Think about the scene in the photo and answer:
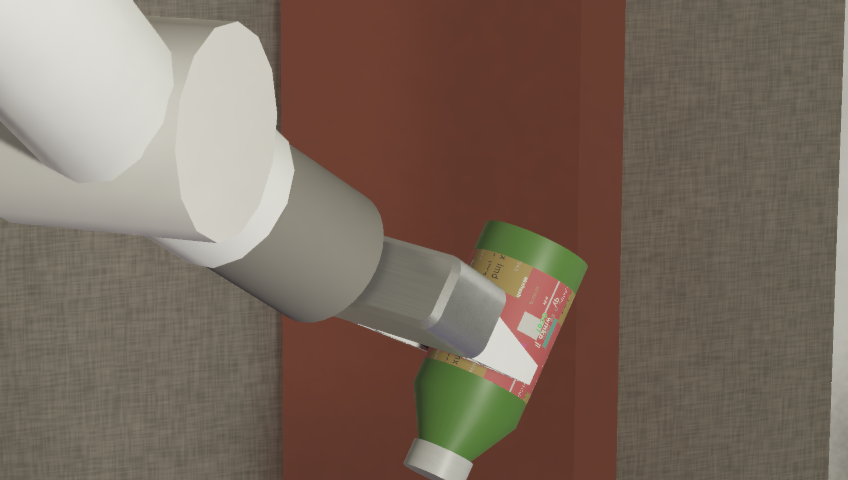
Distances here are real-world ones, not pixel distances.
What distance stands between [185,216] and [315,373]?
9.535 feet

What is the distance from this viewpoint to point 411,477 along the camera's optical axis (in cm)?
395.3

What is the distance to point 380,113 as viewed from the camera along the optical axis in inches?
152.93

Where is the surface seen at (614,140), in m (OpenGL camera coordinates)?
(0.246, 0.128, -3.746)

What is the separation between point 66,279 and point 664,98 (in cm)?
93.8

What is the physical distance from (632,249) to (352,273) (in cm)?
310.3

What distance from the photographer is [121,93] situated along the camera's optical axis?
1.073 m

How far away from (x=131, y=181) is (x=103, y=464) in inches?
117.30

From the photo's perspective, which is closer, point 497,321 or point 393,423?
point 497,321

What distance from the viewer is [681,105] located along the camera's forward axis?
4.312 meters

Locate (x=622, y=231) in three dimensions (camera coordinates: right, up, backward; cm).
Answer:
(29.5, 1.3, -431.6)

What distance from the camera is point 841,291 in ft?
5.671

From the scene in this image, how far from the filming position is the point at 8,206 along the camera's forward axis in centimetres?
117.0

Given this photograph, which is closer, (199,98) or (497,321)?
(199,98)

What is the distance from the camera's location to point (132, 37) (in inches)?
41.88

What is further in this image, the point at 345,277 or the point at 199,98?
the point at 345,277

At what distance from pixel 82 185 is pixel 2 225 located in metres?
2.841

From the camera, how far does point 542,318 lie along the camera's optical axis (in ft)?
4.424

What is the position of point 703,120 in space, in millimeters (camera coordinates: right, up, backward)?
(417, 178, -4332)

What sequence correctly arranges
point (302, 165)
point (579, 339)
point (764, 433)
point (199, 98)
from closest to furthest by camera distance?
1. point (199, 98)
2. point (302, 165)
3. point (579, 339)
4. point (764, 433)

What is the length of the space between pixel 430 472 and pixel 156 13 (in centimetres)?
269.2

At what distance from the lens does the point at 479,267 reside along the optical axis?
1.355m

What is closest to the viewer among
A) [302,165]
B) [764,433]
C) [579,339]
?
[302,165]
